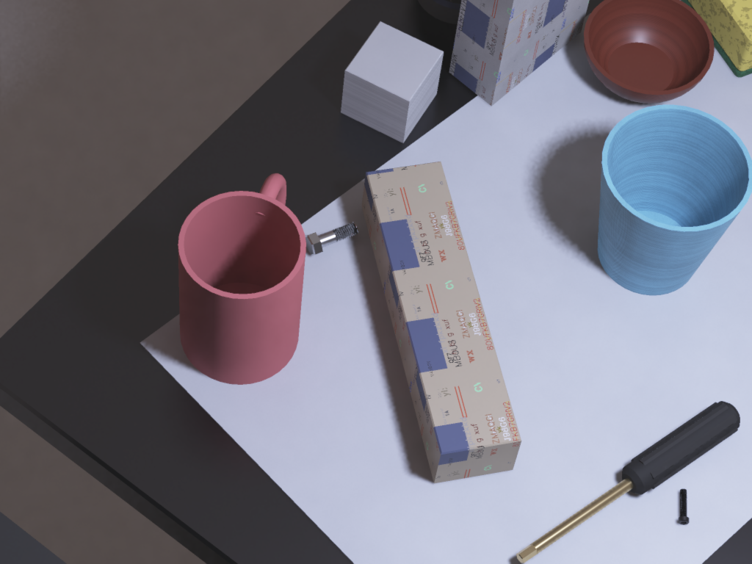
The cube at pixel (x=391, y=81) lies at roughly 4.0 ft from the camera.
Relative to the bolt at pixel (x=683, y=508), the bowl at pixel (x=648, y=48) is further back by 0.6 ft.
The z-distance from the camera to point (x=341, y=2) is 7.5 ft.
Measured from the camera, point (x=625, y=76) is 4.2 ft away.
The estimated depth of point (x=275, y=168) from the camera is 4.0 ft.
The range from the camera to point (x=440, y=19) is 4.2 ft.
